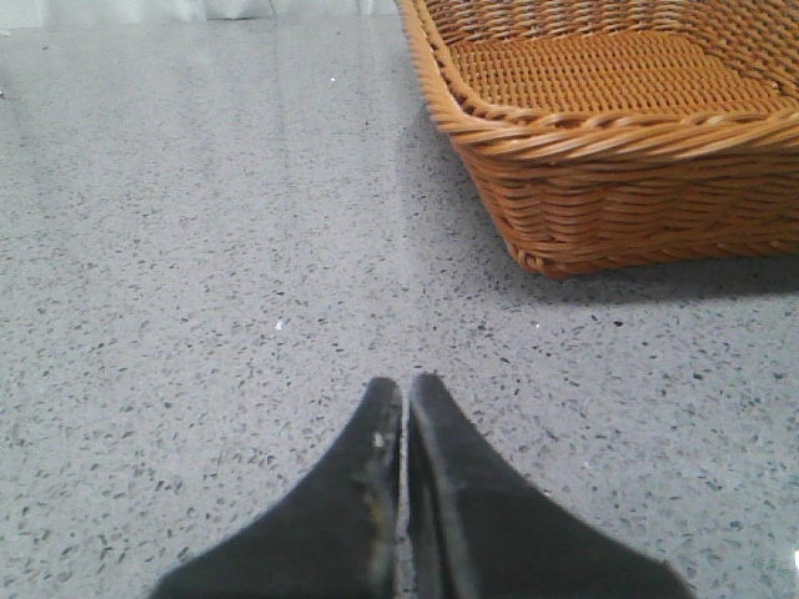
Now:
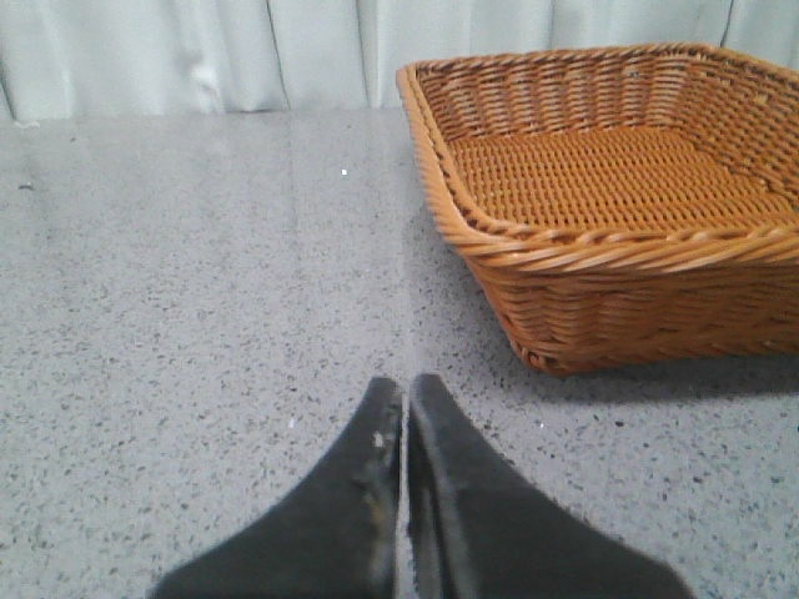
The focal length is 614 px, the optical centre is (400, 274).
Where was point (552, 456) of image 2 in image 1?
[548, 354]
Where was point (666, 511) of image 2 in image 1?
[664, 406]
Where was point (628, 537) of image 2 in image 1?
[625, 431]
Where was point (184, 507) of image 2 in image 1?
[168, 406]
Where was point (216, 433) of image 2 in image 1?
[201, 336]
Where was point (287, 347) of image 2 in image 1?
[274, 252]
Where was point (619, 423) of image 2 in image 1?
[618, 323]
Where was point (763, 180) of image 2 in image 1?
[775, 83]
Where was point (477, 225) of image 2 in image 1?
[474, 112]
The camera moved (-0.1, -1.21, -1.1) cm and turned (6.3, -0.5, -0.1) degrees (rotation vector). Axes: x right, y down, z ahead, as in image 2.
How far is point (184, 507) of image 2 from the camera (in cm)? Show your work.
Same point in image 1: (168, 406)
Lens distortion: small
Corrected for the turn = (168, 406) rotated by (-6.3, 0.5, 0.1) degrees = (167, 478)
Parallax in y = 478 − 507 = -29 px
Pixels from centre = 478 − 274 = 204 px
Depth = (focal length × move down − pixels from centre × move ahead) ÷ parallax = (614 × (-1.21) − 204 × (-1.1)) ÷ (-29) = (-742.94 − (-224.4)) ÷ (-29) = -518.54 ÷ (-29) = 17.9 cm
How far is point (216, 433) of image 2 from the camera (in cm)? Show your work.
Same point in image 1: (201, 336)
Lens distortion: small
Corrected for the turn = (201, 336) rotated by (-6.3, 0.5, 0.1) degrees = (203, 405)
Parallax in y = 405 − 433 = -28 px
Pixels from centre = 405 − 274 = 131 px
Depth = (focal length × move down − pixels from centre × move ahead) ÷ parallax = (614 × (-1.21) − 131 × (-1.1)) ÷ (-28) = (-742.94 − (-144.1)) ÷ (-28) = -598.84 ÷ (-28) = 21.4 cm
